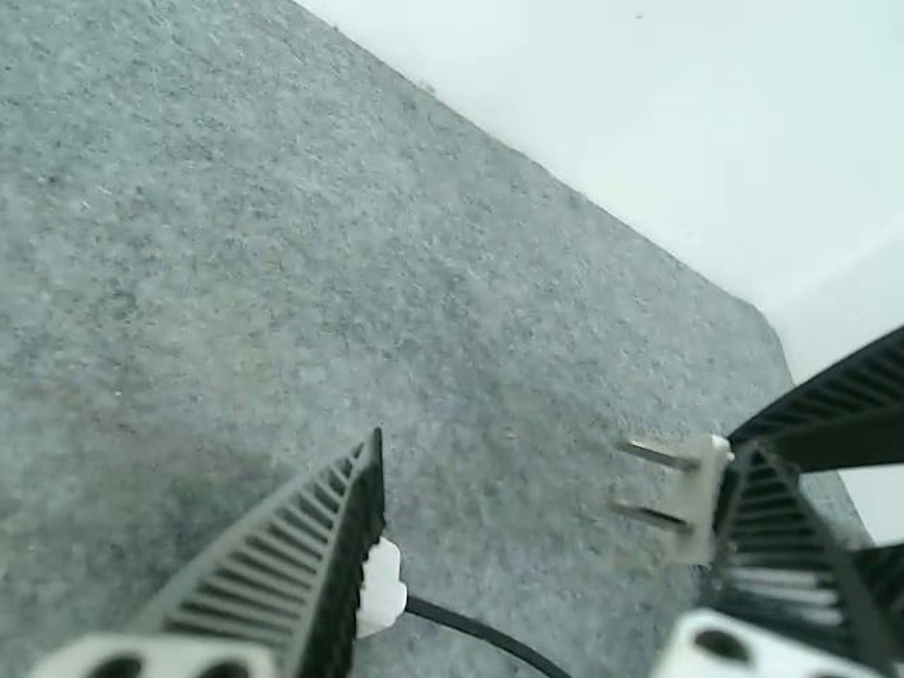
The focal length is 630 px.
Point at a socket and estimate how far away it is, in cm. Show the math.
Pixel: (380, 586)
Edge pixels: (378, 631), (389, 542)
Span in the image = sqrt((389 - 378)^2 + (631 - 542)^2) = 90 px
Physical span ≈ 2.7 cm
Depth = focal length * physical span / span in the image = 630 * 2.7 / 90 = 18.9 cm
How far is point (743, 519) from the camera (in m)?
0.097
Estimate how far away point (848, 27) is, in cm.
46.2
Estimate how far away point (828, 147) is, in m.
0.551
